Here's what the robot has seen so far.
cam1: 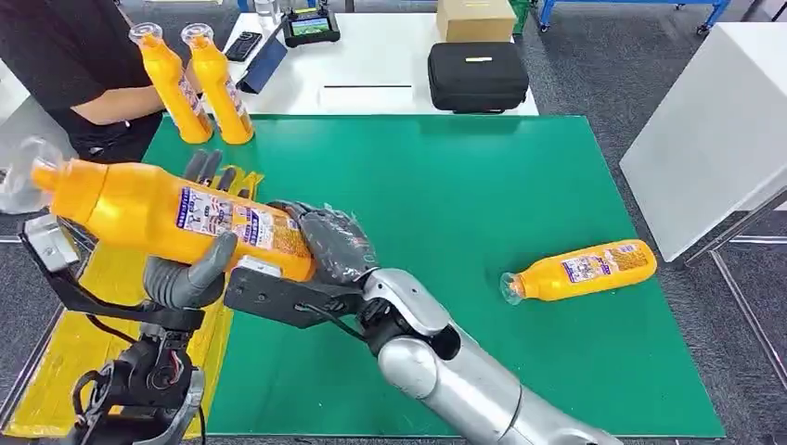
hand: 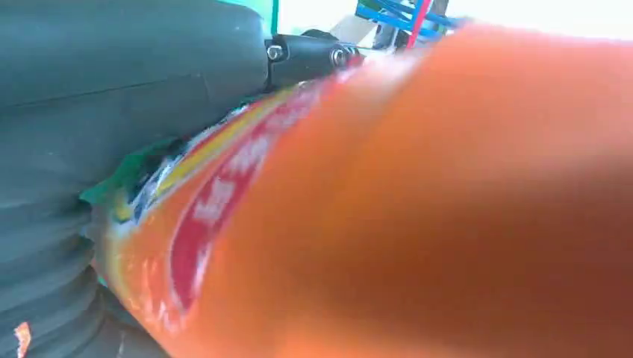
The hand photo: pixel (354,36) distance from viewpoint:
41.1 inches.
